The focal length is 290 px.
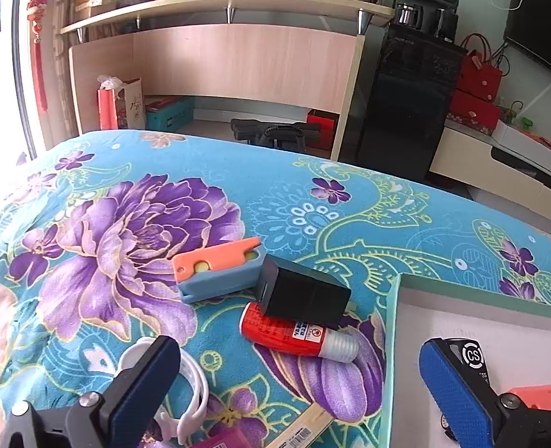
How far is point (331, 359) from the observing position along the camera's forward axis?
0.164 m

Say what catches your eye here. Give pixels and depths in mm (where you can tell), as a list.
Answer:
- cloth-covered table [105,228]: 242 mm
- wooden counter [245,59]: 1238 mm
- red glue bottle [292,334]: 164 mm
- black adapter [304,294]: 163 mm
- white ring [199,393]

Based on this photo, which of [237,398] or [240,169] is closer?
[237,398]

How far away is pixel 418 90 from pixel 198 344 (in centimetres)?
118.5

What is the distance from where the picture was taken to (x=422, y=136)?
1.074 meters

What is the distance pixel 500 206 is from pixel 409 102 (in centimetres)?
76.7

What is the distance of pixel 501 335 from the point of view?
17.5 centimetres

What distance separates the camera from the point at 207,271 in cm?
19.3

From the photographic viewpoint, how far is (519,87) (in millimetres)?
1022

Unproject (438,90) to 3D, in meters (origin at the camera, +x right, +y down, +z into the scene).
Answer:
(0.635, -0.556, 0.934)

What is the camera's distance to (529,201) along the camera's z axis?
41.39 inches

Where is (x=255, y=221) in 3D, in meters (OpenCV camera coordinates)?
(-0.019, -0.002, 0.265)

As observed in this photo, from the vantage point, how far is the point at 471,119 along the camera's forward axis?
110.9 cm

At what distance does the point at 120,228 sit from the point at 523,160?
1.554m

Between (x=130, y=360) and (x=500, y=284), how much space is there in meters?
0.324

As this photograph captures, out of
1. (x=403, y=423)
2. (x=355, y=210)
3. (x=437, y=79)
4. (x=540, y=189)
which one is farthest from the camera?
(x=540, y=189)

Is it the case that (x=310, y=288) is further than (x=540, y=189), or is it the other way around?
(x=540, y=189)

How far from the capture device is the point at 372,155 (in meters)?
1.191
